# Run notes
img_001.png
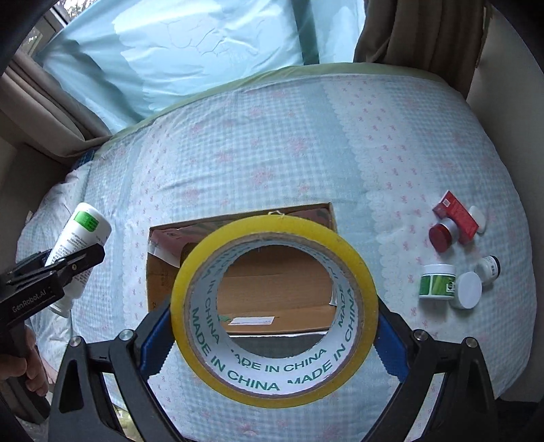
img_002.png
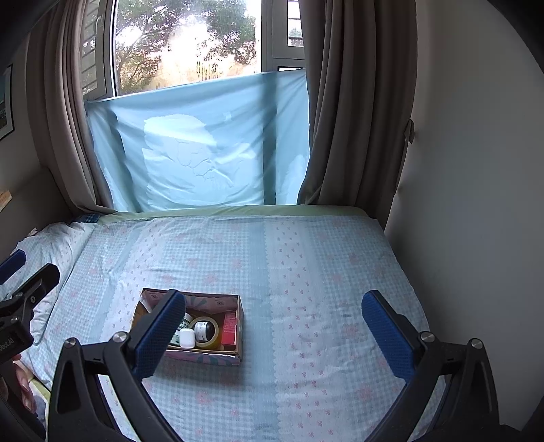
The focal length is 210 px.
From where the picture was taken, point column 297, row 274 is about 71.0 cm away.
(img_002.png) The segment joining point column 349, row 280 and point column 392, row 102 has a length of 78.2 cm.
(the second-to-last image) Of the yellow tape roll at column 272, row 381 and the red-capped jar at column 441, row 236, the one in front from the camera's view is the yellow tape roll.
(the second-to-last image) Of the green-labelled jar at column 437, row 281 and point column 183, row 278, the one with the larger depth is the green-labelled jar at column 437, row 281.
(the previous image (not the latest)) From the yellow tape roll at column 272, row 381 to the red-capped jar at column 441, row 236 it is 36.0 cm.
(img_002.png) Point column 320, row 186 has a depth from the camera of 96.8 cm.
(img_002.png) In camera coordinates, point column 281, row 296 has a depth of 64.9 cm.
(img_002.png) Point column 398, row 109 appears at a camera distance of 67.3 cm.
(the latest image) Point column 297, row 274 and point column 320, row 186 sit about 46.9 cm from each other.
